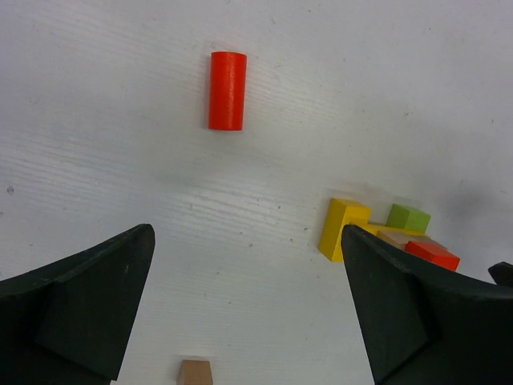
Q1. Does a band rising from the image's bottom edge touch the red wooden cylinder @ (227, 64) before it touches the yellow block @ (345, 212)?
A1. no

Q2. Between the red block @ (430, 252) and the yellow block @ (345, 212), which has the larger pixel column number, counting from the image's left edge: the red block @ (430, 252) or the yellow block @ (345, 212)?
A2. the red block

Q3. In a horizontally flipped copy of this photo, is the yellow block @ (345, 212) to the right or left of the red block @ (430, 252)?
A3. right

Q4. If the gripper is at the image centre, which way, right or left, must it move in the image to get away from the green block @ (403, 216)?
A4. left

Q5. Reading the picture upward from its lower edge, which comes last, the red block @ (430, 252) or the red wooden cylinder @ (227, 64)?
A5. the red wooden cylinder

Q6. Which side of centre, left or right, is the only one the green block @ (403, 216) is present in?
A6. right

